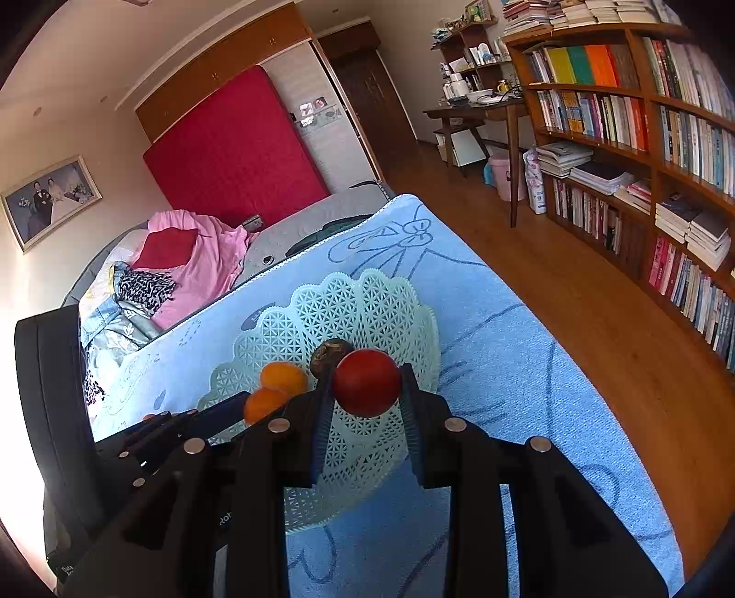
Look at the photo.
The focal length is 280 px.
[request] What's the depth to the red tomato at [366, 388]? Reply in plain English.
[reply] Roughly 0.11 m.
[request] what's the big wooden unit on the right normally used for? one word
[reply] Storage
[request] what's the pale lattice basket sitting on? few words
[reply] a blue patterned cloth
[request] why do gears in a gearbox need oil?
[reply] Oil cuts friction and wear between the teeth and helps carry heat away.
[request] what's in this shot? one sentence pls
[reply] A black gripper is at a round red item above a pale lattice basket of fruit, in a room with a bed and bookshelves.
